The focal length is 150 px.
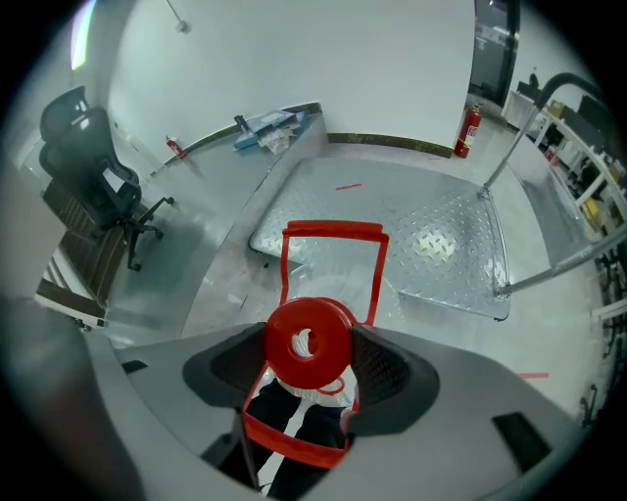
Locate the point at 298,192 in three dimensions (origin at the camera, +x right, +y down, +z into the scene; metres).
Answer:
(-0.070, -0.296, 0.691)

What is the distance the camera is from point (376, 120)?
83.4 centimetres

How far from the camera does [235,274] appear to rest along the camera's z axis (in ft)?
2.156

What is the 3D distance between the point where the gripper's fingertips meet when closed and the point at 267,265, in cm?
79.4

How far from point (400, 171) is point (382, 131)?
643mm

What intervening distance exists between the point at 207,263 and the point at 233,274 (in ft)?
0.489

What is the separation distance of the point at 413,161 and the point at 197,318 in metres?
1.564

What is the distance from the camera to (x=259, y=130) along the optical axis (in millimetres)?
713

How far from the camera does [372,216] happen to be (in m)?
0.521

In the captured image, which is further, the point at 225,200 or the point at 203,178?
the point at 203,178

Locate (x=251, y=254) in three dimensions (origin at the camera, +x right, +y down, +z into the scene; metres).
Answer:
(-0.312, 0.012, 0.721)

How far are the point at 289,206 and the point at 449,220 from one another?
665mm

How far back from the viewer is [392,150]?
3.079ft

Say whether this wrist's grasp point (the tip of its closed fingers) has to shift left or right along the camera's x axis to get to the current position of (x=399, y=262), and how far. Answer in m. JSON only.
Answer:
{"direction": "right", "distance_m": 0.282}

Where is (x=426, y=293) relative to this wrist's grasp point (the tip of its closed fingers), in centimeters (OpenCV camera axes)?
(34.9, 6.8, 26.5)

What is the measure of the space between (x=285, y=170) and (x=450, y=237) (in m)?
0.832

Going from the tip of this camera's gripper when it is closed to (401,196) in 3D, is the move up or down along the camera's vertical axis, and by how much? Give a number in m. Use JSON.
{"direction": "up", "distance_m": 0.283}

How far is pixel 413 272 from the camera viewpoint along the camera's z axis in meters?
0.405

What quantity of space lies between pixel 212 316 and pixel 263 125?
1.113 meters

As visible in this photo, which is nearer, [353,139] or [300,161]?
[300,161]

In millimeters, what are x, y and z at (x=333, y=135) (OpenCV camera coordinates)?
(179, -1007, 1069)

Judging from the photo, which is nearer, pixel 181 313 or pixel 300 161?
pixel 181 313

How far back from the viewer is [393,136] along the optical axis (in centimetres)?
88.4

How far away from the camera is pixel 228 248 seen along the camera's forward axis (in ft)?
1.924

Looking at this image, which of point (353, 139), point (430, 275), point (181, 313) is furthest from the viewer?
point (353, 139)

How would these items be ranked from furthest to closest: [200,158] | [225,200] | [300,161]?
[200,158]
[300,161]
[225,200]

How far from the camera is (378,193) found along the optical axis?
56.1 centimetres
